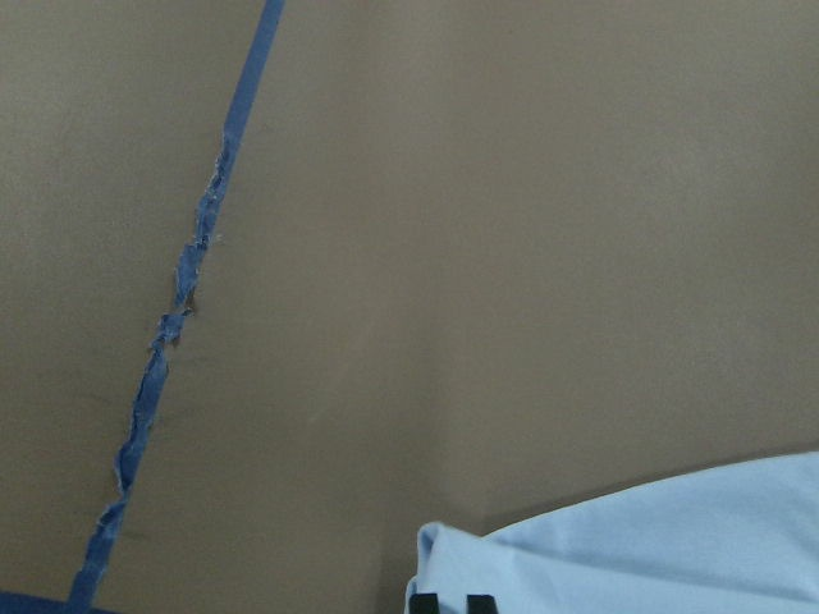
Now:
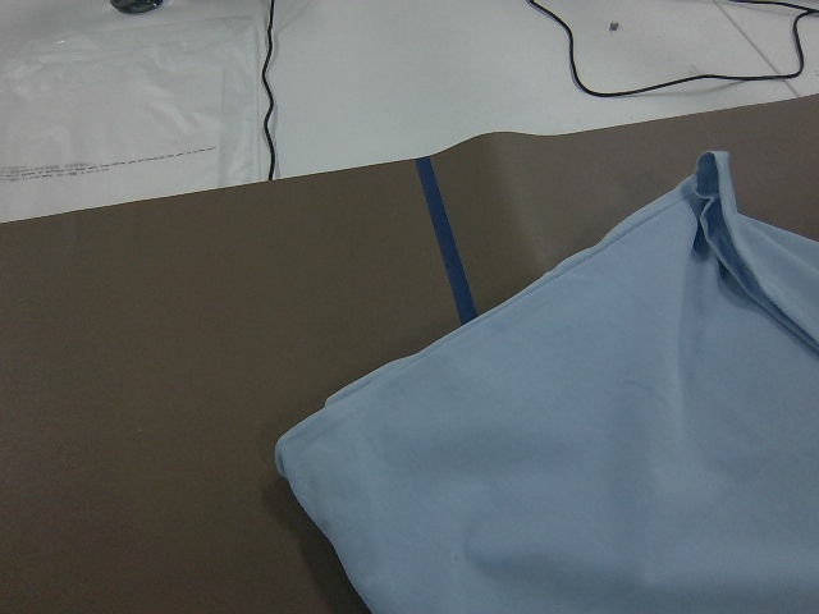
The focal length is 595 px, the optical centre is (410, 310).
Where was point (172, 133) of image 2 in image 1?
out of view
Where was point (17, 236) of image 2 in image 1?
out of view
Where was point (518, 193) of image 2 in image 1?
out of view
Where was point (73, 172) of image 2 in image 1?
out of view
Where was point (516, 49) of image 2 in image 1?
out of view
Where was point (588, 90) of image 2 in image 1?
out of view
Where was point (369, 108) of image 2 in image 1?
out of view
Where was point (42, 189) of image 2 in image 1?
out of view
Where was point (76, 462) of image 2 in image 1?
out of view
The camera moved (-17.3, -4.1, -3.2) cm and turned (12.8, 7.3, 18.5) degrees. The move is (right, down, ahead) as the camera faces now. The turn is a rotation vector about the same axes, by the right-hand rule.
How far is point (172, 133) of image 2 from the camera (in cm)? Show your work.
Same point in image 1: out of view, so can't triangulate
Depth ≈ 58.6 cm
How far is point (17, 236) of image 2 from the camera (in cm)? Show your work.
Same point in image 1: out of view, so can't triangulate
Depth ≈ 38.3 cm
